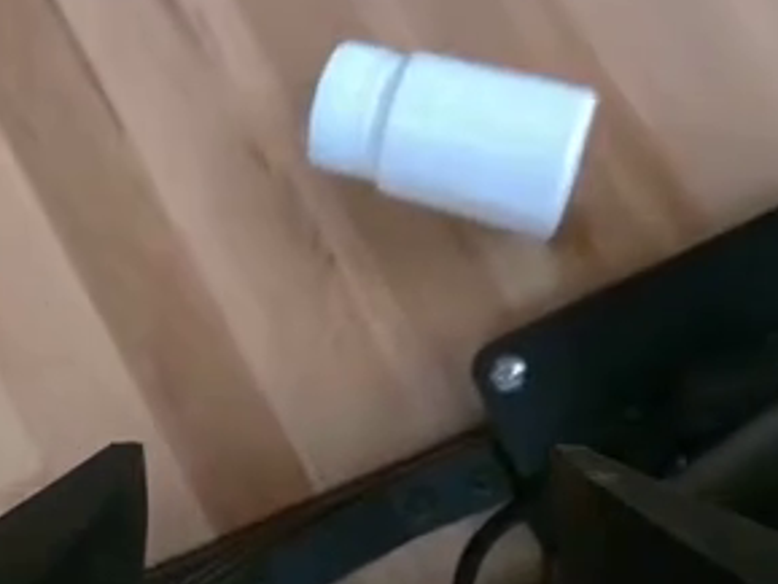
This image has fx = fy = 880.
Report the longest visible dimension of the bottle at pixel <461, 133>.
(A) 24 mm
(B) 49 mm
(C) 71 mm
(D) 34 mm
(C) 71 mm
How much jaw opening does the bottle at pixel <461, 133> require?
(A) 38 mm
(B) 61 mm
(A) 38 mm
